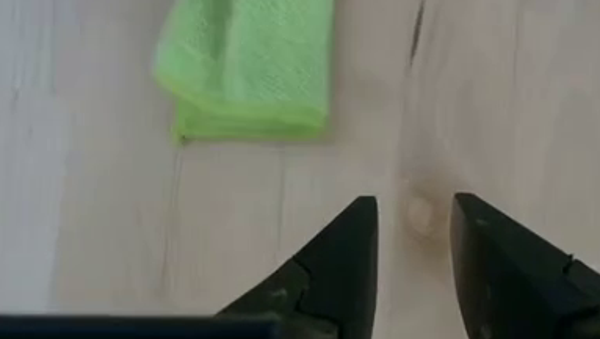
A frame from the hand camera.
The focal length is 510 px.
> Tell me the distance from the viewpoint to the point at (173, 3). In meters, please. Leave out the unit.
0.217
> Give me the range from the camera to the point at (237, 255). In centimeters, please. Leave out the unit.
20.8
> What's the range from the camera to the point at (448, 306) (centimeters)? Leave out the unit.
19.8
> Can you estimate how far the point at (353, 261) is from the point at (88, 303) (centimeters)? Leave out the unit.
16.7
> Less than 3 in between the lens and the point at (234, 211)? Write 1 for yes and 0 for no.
0
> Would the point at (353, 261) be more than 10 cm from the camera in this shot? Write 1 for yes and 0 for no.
0
